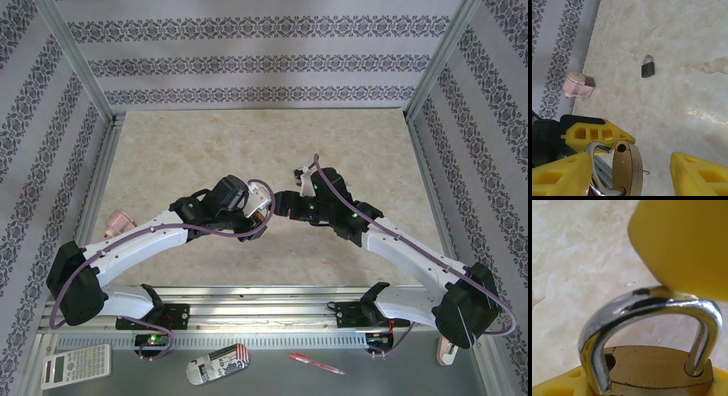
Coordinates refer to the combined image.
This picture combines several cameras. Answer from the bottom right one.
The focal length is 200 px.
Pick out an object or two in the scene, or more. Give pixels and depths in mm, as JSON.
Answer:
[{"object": "silver shackle", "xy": [645, 302], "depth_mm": 48}, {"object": "brass padlock", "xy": [651, 377], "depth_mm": 71}]

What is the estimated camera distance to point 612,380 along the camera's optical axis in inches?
2.80

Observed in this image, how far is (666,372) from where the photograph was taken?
0.072m

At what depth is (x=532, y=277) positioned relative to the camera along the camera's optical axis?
260 mm

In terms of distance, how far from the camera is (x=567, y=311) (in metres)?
0.250

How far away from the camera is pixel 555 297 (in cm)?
25.4

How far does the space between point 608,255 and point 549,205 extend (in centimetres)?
11.0

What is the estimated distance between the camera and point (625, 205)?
0.966ft

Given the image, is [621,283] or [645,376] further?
[621,283]

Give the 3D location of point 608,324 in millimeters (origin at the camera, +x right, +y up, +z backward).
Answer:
(-5, -7, -52)

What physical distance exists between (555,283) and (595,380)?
0.212 meters

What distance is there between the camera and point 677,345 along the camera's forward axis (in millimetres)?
245

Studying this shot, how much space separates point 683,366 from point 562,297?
210mm

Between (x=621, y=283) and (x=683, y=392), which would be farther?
(x=621, y=283)

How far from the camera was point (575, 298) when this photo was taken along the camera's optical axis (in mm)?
255

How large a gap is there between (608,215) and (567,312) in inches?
5.74

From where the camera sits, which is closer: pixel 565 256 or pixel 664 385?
pixel 664 385

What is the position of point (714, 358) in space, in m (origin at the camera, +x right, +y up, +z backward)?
(0.106, -0.076, -0.242)
